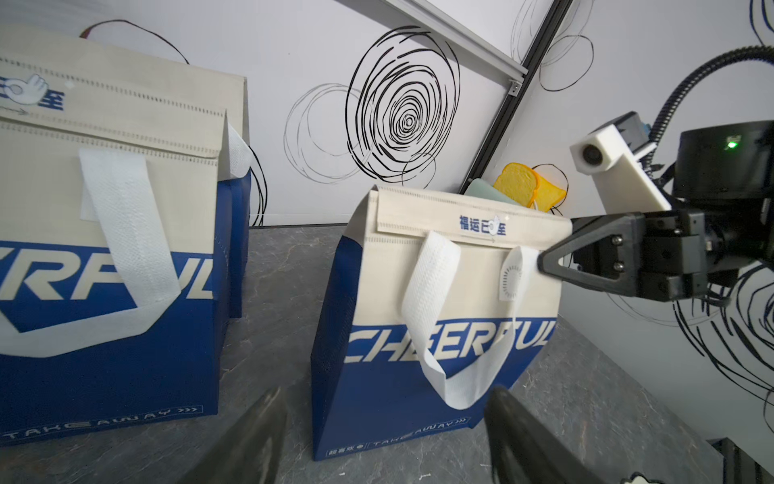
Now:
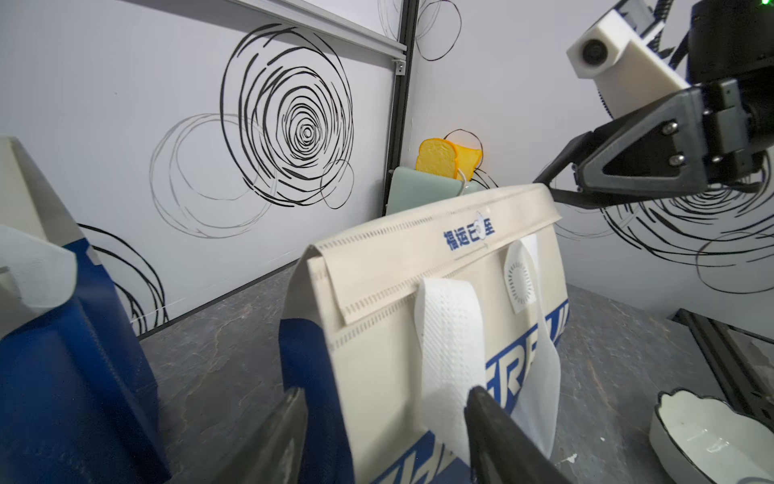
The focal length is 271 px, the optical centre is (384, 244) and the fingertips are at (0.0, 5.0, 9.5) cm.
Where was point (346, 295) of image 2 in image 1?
[383, 216]
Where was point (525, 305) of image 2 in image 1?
[509, 299]
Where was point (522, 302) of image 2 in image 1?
[508, 296]
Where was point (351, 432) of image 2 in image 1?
[360, 290]
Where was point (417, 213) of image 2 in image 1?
[448, 196]
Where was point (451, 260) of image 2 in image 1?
[458, 234]
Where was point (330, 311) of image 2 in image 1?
[371, 220]
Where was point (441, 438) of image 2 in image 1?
[410, 334]
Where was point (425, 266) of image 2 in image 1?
[437, 228]
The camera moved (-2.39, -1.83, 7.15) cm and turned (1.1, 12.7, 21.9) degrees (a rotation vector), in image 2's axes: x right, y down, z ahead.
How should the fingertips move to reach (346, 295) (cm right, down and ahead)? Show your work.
In image 1: (383, 216)
Lens distortion: small, but non-square pixels can throw off triangulation
Estimated depth ≈ 9.6 cm
Right of the camera = (x - centre x) · depth / focal length = (346 - 384) · 9.6 / 271 = -1.3 cm
Down from the camera = (y - centre y) · depth / focal length = (295 - 244) · 9.6 / 271 = 1.8 cm
From the fingertips = (right, down, depth) - fingertips = (-1.3, 1.8, 9.6) - (0.0, 5.0, 9.5) = (-1.3, -3.2, 0.1) cm
Is that point where the fingertips would close? no
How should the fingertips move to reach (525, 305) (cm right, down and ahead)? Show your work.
In image 1: (509, 299)
Lens distortion: small
Corrected for the turn = (509, 299) rotated by (-1.1, -12.7, -21.9) degrees = (455, 264)
Parallax in x = 455 - 525 = -70 px
Pixels from centre = 455 - 384 = 71 px
Depth = (focal length · move right - pixels from centre · move ahead) / parallax = (271 · (-2.39) - 71 · 7.15) / (-70) = (-647.69 - 507.65) / (-70) = -1155.34 / (-70) = 16.5 cm
Right of the camera ≈ 8.5 cm
Down from the camera ≈ 3.5 cm
From the fingertips = (right, down, depth) - fingertips = (8.5, 3.5, 16.5) - (0.0, 5.0, 9.5) = (8.5, -1.5, 7.0) cm
Is that point where the fingertips would close? no
